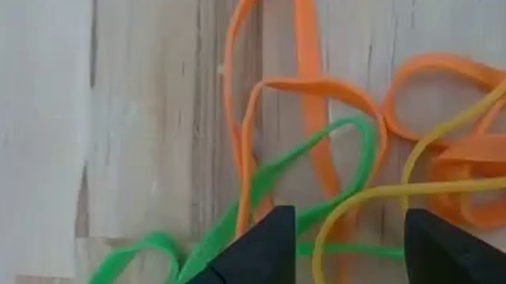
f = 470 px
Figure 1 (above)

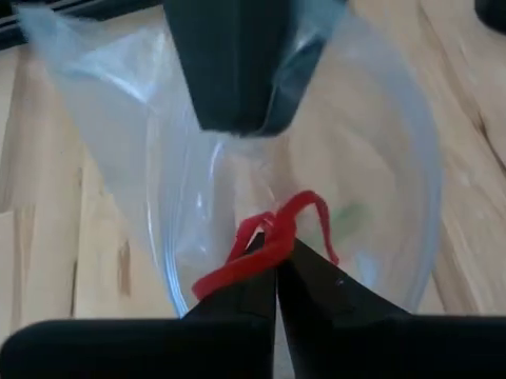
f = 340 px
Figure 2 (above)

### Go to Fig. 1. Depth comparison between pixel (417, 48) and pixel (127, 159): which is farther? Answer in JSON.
{"answer": "pixel (127, 159)"}

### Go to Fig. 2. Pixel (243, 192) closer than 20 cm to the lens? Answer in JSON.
{"answer": false}

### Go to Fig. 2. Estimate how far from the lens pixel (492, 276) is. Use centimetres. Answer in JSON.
{"answer_cm": 21.2}

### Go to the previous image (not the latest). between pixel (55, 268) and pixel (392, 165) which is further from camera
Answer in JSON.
{"answer": "pixel (55, 268)"}

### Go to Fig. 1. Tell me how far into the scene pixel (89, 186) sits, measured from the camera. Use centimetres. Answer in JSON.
{"answer_cm": 15.6}

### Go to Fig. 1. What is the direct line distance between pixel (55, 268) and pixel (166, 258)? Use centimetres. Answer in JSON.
{"answer_cm": 4.1}

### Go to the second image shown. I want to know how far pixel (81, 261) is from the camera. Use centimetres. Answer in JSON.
{"answer_cm": 26.2}

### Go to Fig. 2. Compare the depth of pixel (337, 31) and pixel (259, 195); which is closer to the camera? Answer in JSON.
{"answer": "pixel (259, 195)"}

